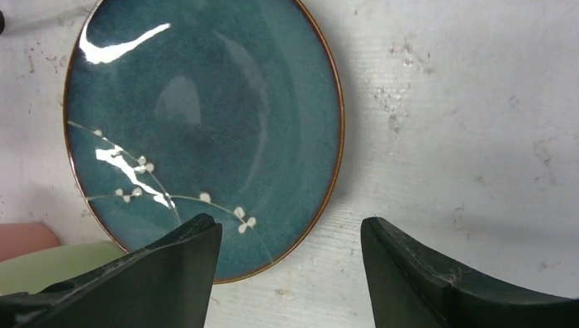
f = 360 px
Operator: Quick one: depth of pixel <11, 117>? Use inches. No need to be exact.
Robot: Approximately 13 in
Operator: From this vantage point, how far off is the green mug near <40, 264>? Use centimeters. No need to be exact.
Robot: Approximately 24 cm
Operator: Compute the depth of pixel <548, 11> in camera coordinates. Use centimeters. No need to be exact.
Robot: Approximately 19 cm
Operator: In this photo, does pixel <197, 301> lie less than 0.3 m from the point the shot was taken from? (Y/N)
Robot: Y
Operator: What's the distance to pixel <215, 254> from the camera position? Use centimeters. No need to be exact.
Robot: Approximately 15 cm
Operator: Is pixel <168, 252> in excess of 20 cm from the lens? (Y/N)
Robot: N
